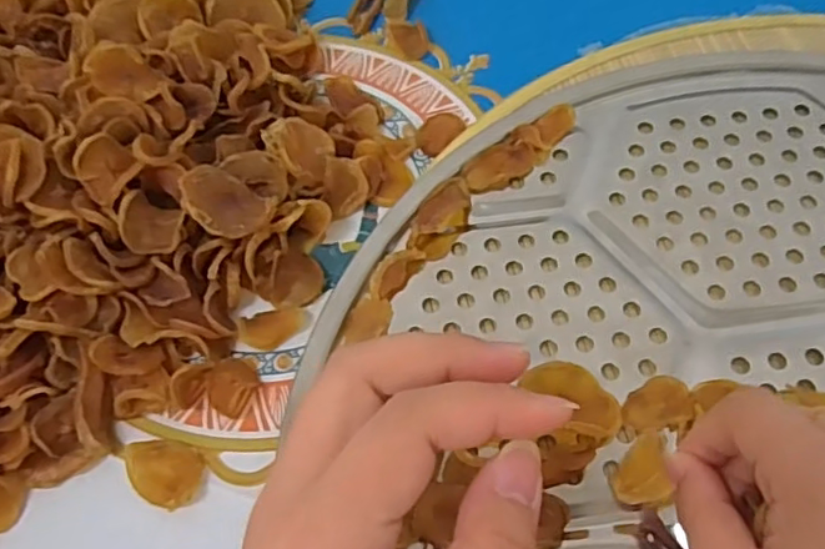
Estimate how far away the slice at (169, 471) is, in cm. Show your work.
Edges: (125, 472), (207, 472)
Physical size: about 3.5 cm
Size in the image = 207 - 125 = 82 px
Focal length: about 730 px
Depth = focal length * physical size / size in the image = 730 * 3.5 / 82 = 31.2 cm
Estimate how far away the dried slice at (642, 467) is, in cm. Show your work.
Edges: (642, 434), (642, 509)
Physical size: about 3.0 cm
Size in the image = 509 - 434 = 75 px
Depth = focal length * physical size / size in the image = 730 * 3.0 / 75 = 29.2 cm
